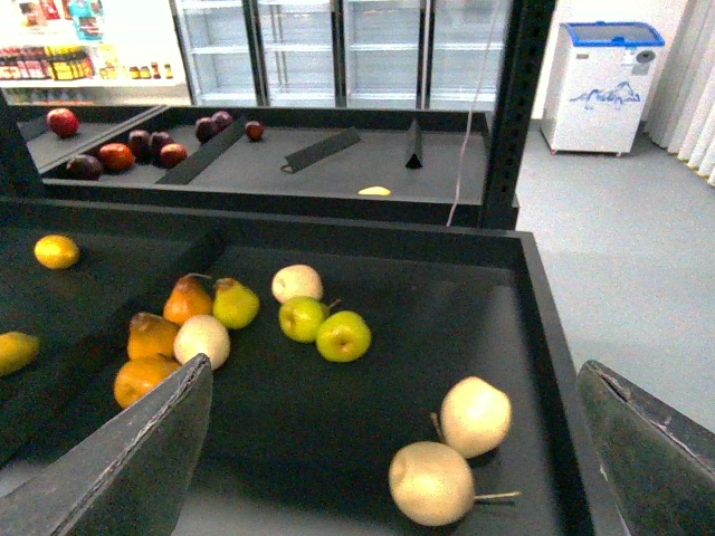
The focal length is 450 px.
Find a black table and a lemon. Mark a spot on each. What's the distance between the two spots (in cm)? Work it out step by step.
Black table: pixel (492, 324), depth ≈ 72.7 cm
Lemon: pixel (56, 251), depth ≈ 85.4 cm
Gap in the image plane ≈ 81.3 cm
Depth gap = 85.4 - 72.7 = 12.7 cm
Distance = √(gap in the image plane² + depth gap²) = √(81.3² + 12.7²) = 82.3 cm
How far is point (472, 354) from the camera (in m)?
0.67
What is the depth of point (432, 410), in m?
0.58
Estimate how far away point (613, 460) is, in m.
0.09
